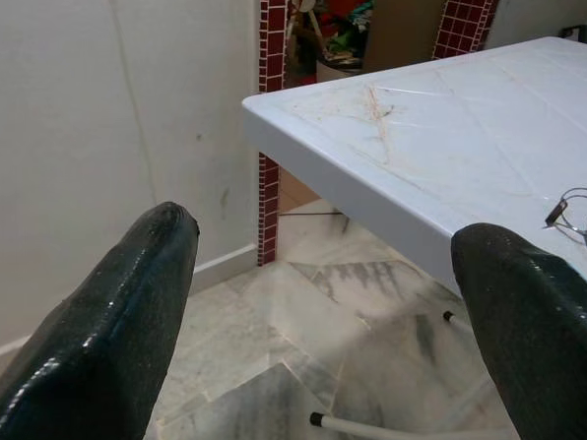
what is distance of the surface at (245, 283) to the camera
About 1.25m.
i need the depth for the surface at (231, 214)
About 1.16m.
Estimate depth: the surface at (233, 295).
About 1.21m.
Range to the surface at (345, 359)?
About 1.05m.
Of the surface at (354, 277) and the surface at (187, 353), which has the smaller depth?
The surface at (187, 353).
